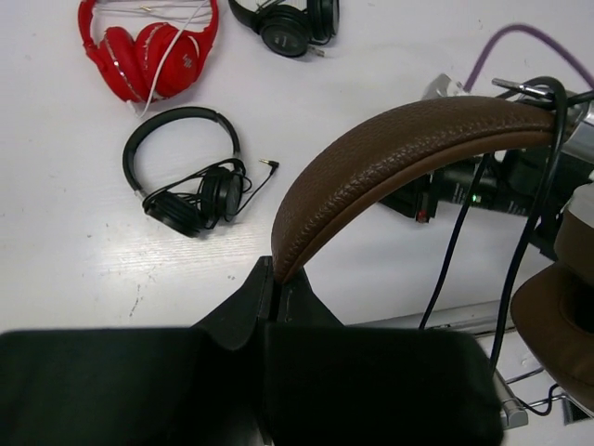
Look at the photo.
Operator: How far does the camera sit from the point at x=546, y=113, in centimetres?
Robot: The camera is 9.7 centimetres from the point at x=546, y=113.
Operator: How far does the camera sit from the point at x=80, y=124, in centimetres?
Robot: Roughly 47.9 centimetres from the viewpoint.
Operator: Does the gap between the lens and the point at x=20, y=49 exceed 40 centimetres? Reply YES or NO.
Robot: YES.
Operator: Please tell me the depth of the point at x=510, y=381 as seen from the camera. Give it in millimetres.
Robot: The depth is 480 millimetres.
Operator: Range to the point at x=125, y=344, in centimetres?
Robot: That's 3.4 centimetres.
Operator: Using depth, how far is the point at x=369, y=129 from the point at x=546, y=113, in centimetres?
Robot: roughly 4.7 centimetres
